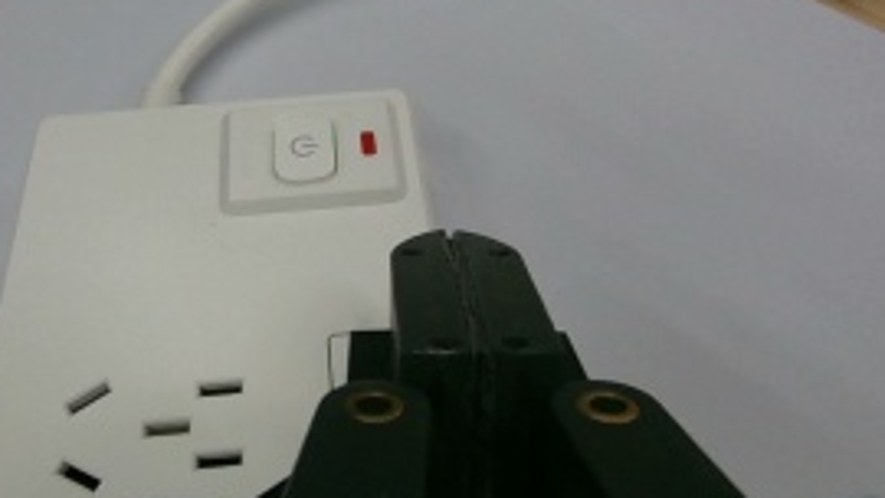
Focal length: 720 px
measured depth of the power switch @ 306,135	6.0 inches
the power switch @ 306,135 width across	0.5 inches
